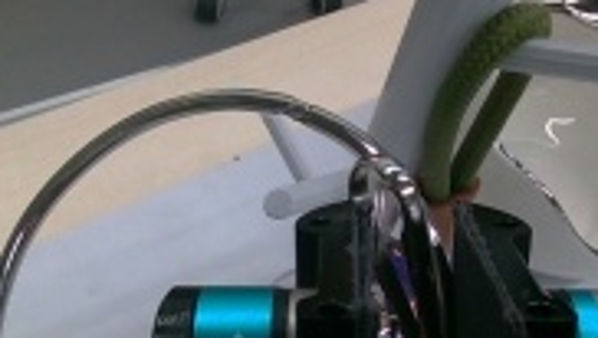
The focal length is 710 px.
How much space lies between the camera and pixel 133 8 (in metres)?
1.305

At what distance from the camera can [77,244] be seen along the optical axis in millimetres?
323

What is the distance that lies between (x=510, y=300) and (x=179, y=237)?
0.872 ft

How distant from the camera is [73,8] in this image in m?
1.280

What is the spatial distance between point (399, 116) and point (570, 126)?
0.215 meters

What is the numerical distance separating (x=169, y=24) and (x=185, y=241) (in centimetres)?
101.9

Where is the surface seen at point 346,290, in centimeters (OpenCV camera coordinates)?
(0.6, 1.4, 8.3)

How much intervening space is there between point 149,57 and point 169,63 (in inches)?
1.38

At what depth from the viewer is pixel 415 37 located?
0.530ft

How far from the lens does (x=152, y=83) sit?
0.409 m

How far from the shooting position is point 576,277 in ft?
1.019

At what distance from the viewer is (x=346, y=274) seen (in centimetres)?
8.6

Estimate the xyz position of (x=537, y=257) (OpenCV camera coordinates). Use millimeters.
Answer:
(102, 38, 296)

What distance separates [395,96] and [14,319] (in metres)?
0.204

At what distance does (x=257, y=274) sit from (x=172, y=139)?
0.099 metres

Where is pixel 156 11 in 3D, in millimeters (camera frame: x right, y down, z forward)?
(-253, -278, 1310)

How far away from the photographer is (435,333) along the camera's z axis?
106 millimetres

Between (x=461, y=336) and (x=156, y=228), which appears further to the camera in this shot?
(x=156, y=228)

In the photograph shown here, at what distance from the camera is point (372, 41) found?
45.7 cm
